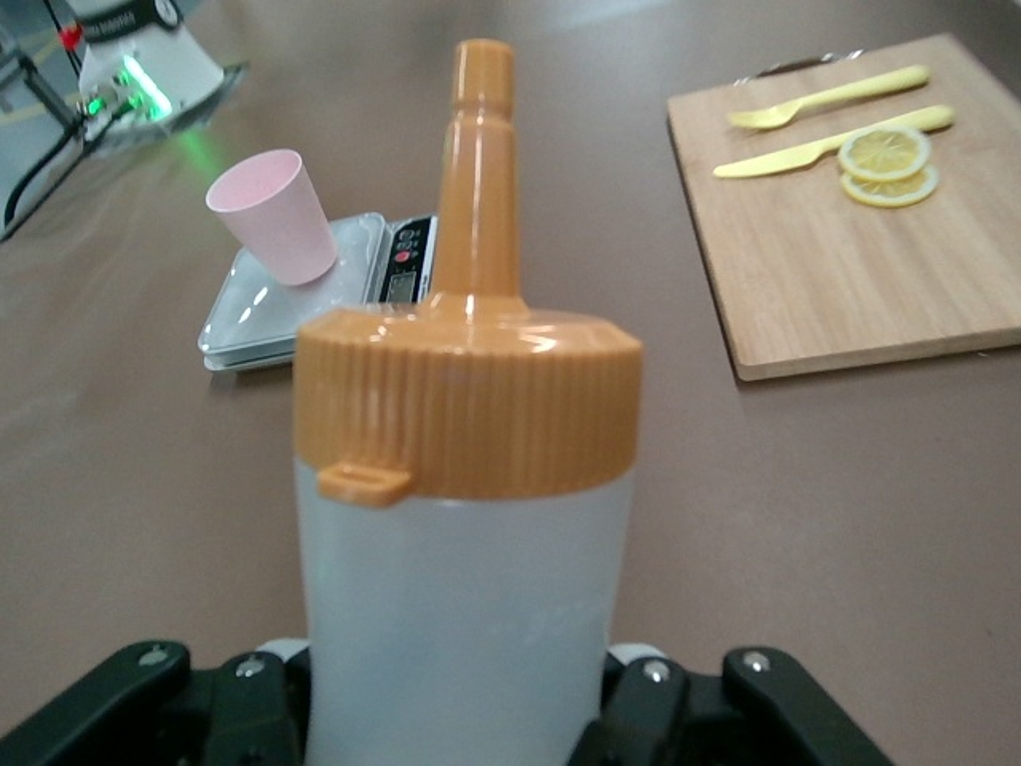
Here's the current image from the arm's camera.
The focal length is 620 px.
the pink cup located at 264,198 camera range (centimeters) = 42.9
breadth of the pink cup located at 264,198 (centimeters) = 6.5
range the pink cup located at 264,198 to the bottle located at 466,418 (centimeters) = 41.4
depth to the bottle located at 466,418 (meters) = 0.076
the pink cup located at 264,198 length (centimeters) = 10.2
